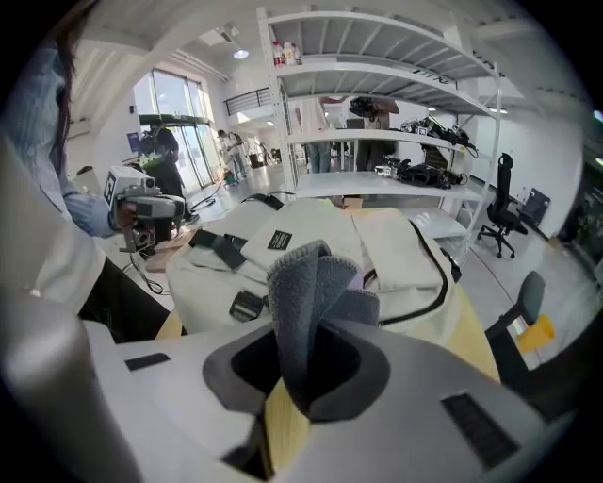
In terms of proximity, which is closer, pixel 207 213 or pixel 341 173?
pixel 341 173

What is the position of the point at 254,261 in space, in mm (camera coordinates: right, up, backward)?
(-64, -24, -195)

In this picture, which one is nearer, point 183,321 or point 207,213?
point 183,321

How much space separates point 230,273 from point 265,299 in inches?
2.40

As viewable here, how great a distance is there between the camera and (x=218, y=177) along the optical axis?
4.633 m

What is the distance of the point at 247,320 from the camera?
13.2cm

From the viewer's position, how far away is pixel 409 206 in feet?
5.188

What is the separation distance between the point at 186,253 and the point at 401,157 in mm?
4880

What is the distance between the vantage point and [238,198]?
2429mm

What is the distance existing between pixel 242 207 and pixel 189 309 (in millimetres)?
239

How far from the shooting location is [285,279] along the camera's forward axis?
3.01 inches

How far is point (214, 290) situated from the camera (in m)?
0.152

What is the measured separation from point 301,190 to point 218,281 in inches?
36.85

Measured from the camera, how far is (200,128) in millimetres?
3683

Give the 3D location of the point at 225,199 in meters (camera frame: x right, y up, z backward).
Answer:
(-1.467, 0.892, -2.546)

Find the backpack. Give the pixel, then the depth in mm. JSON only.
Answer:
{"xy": [311, 227], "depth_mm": 259}

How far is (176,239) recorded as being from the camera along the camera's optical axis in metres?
1.812

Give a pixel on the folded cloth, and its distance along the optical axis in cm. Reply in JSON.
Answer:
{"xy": [306, 284], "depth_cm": 7.6}

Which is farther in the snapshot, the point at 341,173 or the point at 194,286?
the point at 341,173
